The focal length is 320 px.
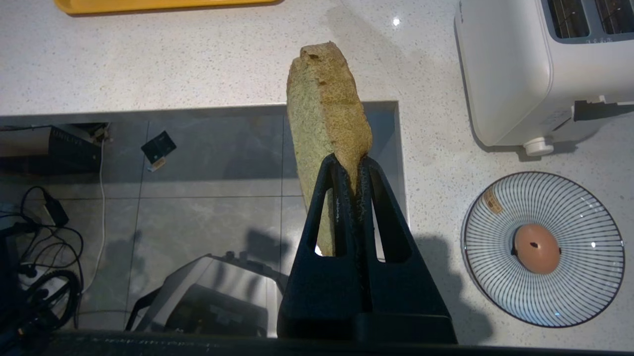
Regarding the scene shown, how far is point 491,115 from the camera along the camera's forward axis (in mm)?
370

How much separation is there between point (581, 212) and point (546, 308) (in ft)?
0.417

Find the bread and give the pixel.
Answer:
(327, 124)

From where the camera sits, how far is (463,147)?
43.8 centimetres

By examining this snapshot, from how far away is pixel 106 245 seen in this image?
127.5cm

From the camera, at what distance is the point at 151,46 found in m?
0.501

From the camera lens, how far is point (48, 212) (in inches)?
50.85

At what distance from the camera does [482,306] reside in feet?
1.290

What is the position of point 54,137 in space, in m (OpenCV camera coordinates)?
(-0.950, -0.145, 1.136)

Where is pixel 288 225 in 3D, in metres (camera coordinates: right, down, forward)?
(-0.122, 0.184, 1.258)

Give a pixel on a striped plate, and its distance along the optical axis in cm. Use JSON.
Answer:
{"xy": [585, 277], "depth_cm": 38.0}

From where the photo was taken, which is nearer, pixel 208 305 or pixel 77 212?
pixel 208 305

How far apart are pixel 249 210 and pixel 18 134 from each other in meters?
0.858

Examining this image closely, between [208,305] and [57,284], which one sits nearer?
[208,305]

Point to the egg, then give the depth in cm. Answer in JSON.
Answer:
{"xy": [536, 247], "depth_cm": 35.9}

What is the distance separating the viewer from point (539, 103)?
301 millimetres

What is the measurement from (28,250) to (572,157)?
177.1cm

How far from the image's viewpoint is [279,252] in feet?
4.054

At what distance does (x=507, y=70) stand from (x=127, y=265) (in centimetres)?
140.5

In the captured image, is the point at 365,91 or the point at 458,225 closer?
the point at 458,225
